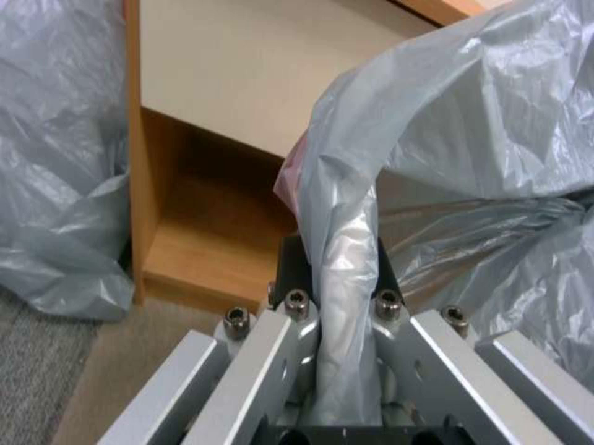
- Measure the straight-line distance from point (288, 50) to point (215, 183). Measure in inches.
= 14.2
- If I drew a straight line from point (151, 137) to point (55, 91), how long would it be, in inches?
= 4.7
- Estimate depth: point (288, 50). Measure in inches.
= 11.1
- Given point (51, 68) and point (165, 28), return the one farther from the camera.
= point (51, 68)
